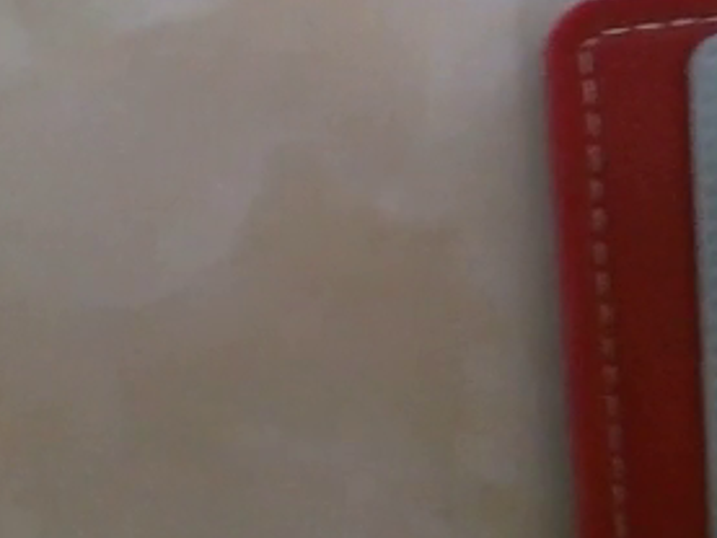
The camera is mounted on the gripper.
Looking at this photo, what's the depth of the point at x=573, y=433 (inches)? Approximately 4.0 in.
How far is it from the point at x=573, y=433 over to the point at x=138, y=329 (inches)? About 1.7 in apart.
From the camera, how far is the point at x=366, y=510 (inches)? It's about 4.1 in away.
